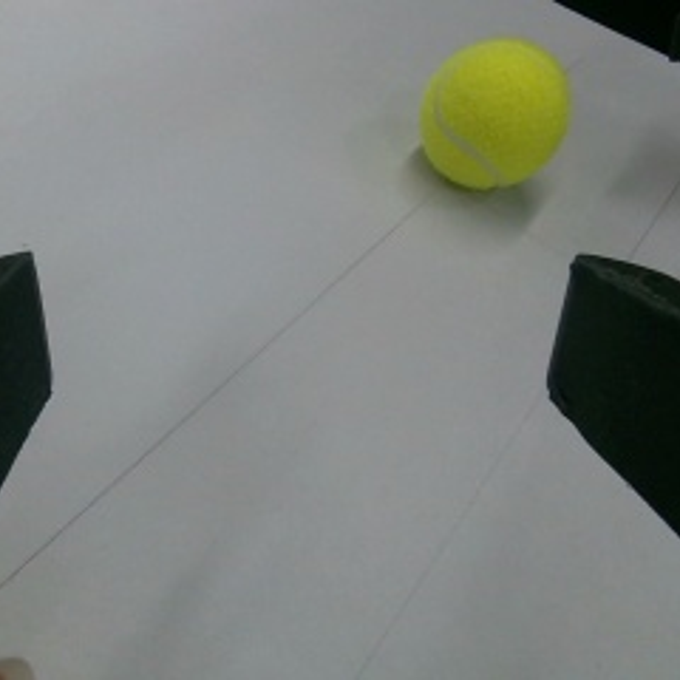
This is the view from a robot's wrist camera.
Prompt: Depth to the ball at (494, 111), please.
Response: Its depth is about 26.3 cm.

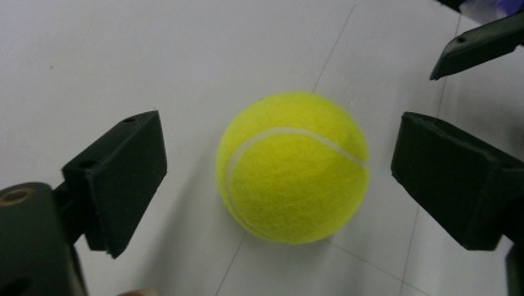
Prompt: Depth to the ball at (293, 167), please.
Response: Its depth is about 9.3 cm.

